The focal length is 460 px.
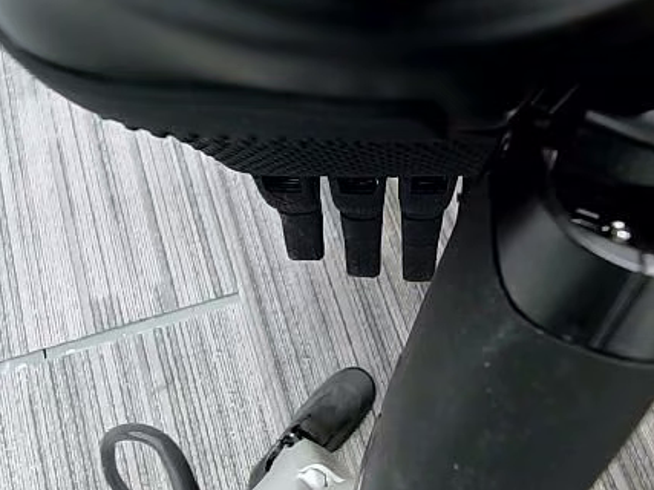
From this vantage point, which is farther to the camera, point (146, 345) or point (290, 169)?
point (146, 345)

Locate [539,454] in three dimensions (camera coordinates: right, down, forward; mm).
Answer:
(32, 32, 67)

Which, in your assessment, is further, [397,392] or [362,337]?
[362,337]

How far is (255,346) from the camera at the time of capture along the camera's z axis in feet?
1.999

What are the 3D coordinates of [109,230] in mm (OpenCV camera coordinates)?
(-277, -19, 667)

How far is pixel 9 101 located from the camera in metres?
0.735

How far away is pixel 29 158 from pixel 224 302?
0.333 metres

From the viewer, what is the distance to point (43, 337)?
0.632 metres

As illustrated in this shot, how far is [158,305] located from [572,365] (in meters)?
0.627

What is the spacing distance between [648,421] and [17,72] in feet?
3.250

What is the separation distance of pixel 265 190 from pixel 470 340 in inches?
2.92

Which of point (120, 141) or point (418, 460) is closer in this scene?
point (418, 460)

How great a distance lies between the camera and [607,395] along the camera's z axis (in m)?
0.057

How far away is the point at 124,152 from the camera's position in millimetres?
700

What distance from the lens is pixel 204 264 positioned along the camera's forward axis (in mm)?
645

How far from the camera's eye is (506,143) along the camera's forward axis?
0.062 metres

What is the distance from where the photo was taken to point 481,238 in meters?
0.063

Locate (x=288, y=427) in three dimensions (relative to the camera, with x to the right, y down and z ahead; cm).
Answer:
(-4.3, 21.6, 56.5)

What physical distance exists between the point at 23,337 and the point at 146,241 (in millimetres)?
176

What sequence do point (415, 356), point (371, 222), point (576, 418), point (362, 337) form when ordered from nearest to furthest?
point (576, 418), point (415, 356), point (371, 222), point (362, 337)

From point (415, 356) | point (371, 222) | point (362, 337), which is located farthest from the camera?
point (362, 337)

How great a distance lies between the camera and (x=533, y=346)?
0.058 meters

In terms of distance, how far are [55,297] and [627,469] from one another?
747 millimetres
